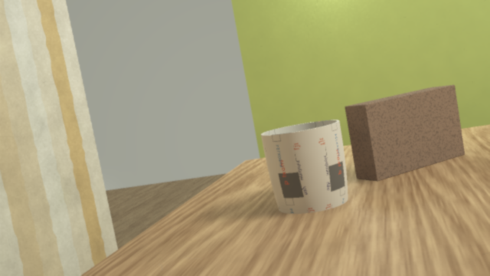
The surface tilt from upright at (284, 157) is 1 degree.
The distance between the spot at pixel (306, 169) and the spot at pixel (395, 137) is 16.5 cm.
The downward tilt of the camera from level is 5 degrees.
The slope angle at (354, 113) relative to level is 90 degrees.
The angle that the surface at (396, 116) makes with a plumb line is 0 degrees.
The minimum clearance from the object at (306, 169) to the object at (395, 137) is 5.7 cm.
